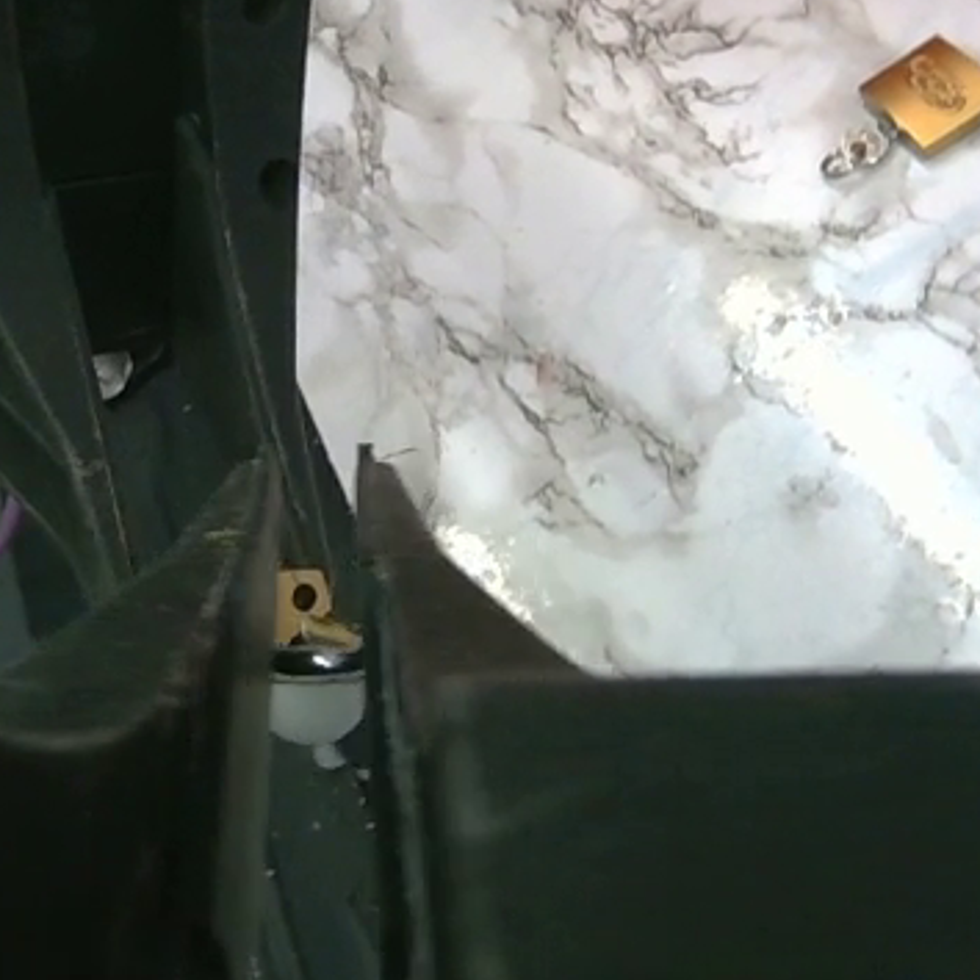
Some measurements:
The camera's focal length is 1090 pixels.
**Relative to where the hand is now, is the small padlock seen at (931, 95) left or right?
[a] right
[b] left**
a

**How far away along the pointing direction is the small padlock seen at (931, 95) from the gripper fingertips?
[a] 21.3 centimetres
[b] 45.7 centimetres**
a

